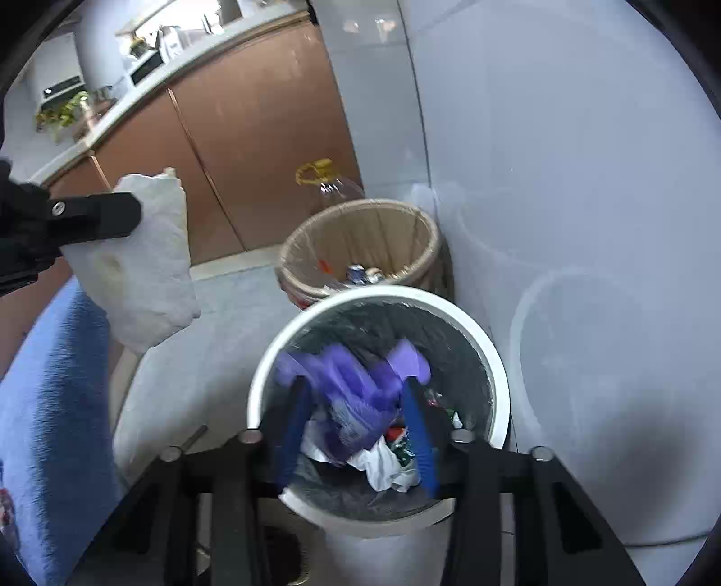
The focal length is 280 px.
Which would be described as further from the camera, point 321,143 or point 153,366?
point 153,366

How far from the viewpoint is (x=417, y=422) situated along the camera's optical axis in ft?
0.29

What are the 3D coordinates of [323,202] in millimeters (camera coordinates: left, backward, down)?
(81, -656, -281)

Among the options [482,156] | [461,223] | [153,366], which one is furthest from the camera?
[153,366]

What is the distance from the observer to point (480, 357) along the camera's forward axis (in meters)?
0.24

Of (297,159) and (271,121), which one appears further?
(297,159)

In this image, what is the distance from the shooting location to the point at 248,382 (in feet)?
2.18

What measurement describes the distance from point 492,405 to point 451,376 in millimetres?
103

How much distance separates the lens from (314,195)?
659mm

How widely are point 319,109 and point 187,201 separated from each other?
52.2 cm

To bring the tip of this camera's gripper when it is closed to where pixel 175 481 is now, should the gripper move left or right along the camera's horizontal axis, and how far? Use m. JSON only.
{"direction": "left", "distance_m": 0.047}

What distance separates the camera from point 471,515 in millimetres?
45

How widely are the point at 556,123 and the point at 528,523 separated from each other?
0.16m

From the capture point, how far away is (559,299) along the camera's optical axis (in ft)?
0.41

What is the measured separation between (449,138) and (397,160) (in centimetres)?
22.7

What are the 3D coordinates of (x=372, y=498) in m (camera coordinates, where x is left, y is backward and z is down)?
(-0.018, -0.243, 0.192)

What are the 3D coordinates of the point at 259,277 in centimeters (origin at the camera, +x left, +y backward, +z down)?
(34.1, -93.9, -12.9)

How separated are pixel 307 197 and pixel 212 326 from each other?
516mm

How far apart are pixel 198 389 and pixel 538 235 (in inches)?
32.43

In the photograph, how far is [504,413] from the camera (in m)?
0.20

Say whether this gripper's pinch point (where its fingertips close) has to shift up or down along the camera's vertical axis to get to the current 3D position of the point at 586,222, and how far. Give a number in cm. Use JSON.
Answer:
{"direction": "up", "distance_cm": 7.7}

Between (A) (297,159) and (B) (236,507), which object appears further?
(A) (297,159)

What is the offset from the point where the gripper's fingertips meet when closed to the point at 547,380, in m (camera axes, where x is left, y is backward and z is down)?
(-0.126, -0.020, 0.008)

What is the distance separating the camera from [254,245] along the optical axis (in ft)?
2.93

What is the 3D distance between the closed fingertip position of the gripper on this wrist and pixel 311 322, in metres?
0.18

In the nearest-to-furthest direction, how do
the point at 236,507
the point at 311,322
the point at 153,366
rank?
1. the point at 236,507
2. the point at 311,322
3. the point at 153,366

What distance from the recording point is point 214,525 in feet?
0.13
